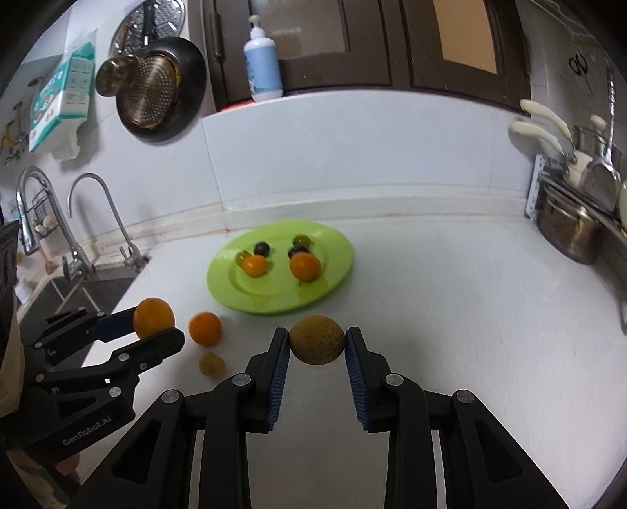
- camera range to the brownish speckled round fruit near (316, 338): 10.5 cm.
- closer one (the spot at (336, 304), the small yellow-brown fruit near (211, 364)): The small yellow-brown fruit near (211, 364).
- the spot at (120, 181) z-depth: 41.2 cm.
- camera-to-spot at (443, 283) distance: 29.8 cm.
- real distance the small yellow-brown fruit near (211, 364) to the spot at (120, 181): 52.4 cm.
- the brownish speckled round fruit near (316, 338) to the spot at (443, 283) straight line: 25.9 cm.
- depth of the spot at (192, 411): 6.1 cm.
